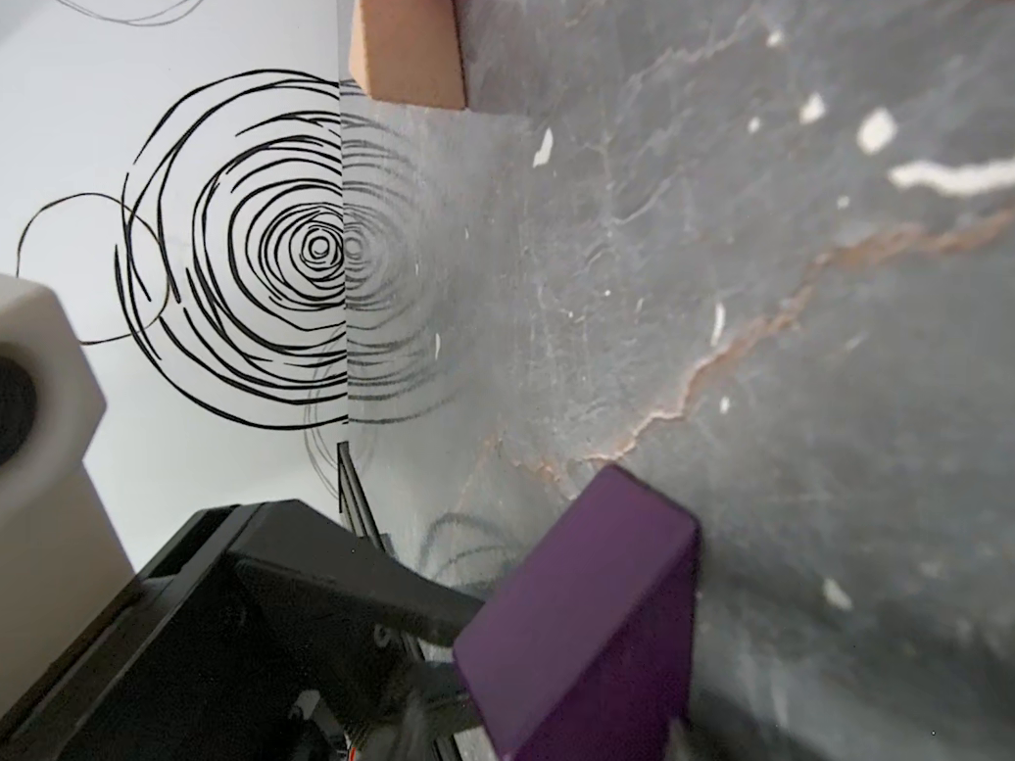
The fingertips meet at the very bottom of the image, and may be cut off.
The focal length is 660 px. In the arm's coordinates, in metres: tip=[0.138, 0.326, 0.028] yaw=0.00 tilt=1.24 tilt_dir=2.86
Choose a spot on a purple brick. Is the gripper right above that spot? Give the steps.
Purple brick: at (573, 658)
Where the gripper would land: (555, 749)
Offset right in the picture ≈ 0.001 m
Offset up in the picture ≈ 0.014 m
Picture right, in the arm's axes = (cos(yaw), sin(yaw)) = (cos(0.00), sin(0.00)) = (1.000, 0.000)
Picture up, in the arm's axes = (-sin(yaw), cos(yaw)) = (0.000, 1.000)
Move = offset right × picture right + offset up × picture up = 0.001 × (1.000, 0.000) + 0.014 × (0.000, 1.000) = (0.001, 0.014) m
New position = tip + move = (0.138, 0.326) + (0.001, 0.014) = (0.139, 0.340) m
Length of the move = √(0.001² + 0.014²) = 0.014 m
Lined up (within 0.02 m)? 0.014 < 0.02, so yes
